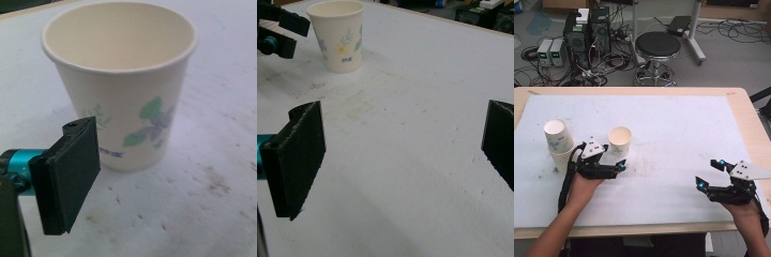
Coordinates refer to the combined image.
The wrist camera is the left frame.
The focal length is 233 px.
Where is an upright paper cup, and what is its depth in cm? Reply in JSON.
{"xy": [120, 80], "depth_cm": 8.8}
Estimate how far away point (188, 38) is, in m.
0.113
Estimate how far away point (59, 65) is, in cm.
9.0
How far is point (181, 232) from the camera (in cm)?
12.5
